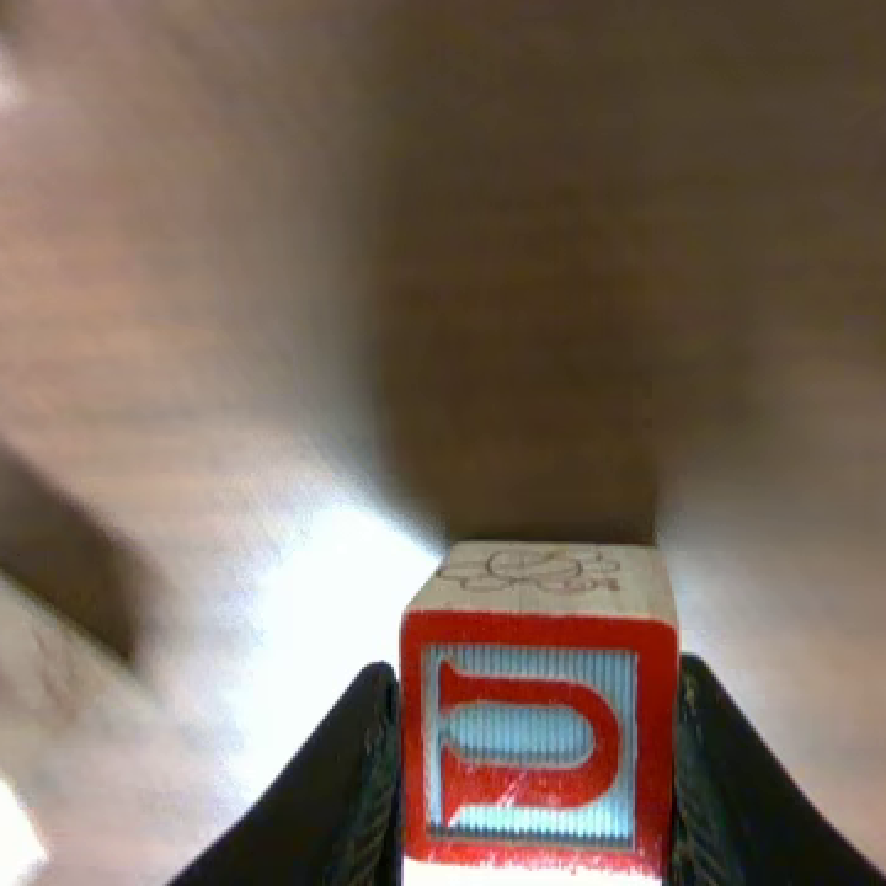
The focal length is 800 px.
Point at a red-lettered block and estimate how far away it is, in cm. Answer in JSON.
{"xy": [537, 618], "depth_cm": 8.3}
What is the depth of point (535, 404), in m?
0.115
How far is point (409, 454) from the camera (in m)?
0.117
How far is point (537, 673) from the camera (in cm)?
8.3
